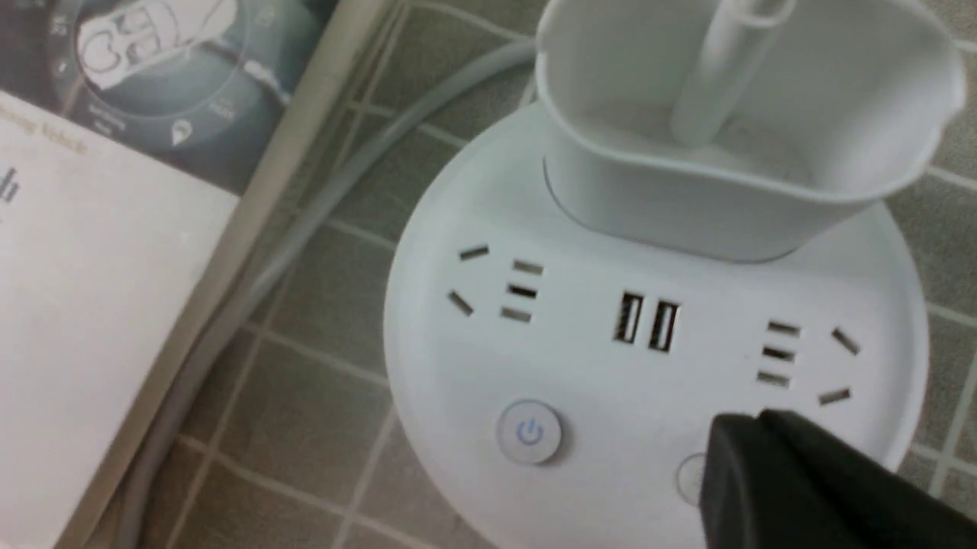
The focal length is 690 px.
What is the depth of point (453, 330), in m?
0.177
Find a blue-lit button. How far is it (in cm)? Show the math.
Pixel: (529, 433)
Opposite edges: (497, 432), (561, 432)
Span in the image = 561 − 497 = 64 px
Physical span ≈ 1.6 cm
Distance = focal length × physical span ÷ span in the image = 690 × 1.6 ÷ 64 = 17.2 cm
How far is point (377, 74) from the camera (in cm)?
21.5
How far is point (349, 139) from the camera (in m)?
0.211
